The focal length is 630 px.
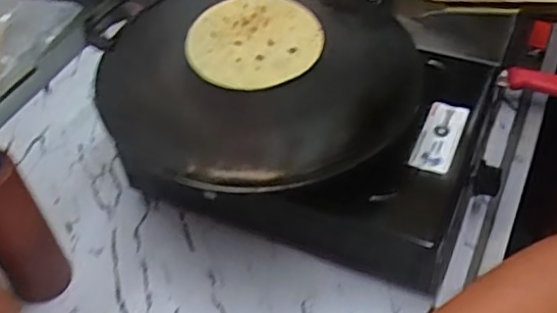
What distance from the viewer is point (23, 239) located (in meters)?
0.579

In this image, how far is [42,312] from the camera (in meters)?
0.631

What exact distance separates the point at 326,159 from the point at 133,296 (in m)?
0.242

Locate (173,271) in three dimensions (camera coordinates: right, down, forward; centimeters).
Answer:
(-10.8, 11.9, 65.5)

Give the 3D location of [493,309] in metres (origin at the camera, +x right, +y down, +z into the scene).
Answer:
(0.113, 0.081, 0.331)

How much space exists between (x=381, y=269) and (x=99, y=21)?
38.7 cm

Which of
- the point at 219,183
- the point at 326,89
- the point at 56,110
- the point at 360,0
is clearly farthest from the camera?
the point at 56,110

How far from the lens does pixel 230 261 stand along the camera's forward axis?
65.3 centimetres

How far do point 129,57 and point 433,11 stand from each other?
15.66 inches

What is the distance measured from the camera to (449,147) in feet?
2.053

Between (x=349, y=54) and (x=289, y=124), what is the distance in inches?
4.87

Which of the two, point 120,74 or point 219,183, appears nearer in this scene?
point 219,183

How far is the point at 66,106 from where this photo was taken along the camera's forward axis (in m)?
0.833

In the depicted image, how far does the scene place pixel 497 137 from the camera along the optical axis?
758 millimetres

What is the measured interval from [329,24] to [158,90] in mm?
199

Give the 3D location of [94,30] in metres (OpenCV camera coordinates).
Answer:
(-0.192, -0.132, 0.655)

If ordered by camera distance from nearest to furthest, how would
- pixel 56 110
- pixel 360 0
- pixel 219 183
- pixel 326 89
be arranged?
pixel 219 183 → pixel 326 89 → pixel 360 0 → pixel 56 110

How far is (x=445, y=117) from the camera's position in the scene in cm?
65.2

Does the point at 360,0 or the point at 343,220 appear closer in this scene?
the point at 343,220

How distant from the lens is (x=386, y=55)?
0.667 meters

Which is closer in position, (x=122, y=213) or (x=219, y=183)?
(x=219, y=183)

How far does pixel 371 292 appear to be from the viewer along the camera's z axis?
0.627 m

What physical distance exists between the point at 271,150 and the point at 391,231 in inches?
5.20
